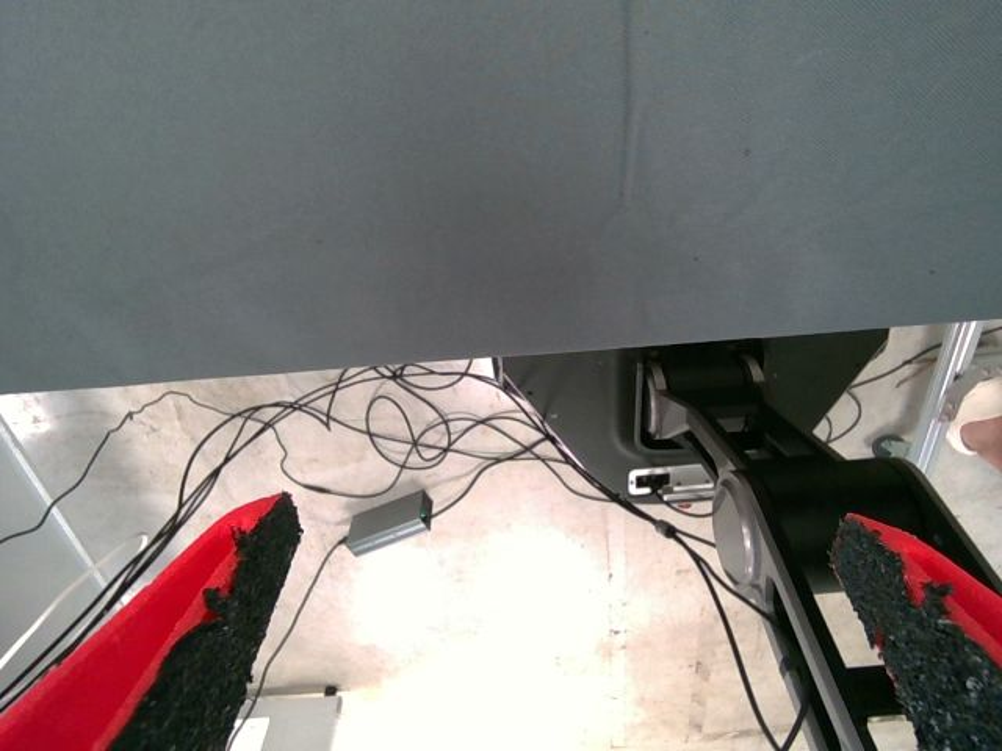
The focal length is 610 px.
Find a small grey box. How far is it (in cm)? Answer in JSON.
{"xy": [401, 517], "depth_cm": 143.4}
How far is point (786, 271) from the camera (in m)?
0.261
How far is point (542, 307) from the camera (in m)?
0.265
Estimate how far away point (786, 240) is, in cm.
25.4
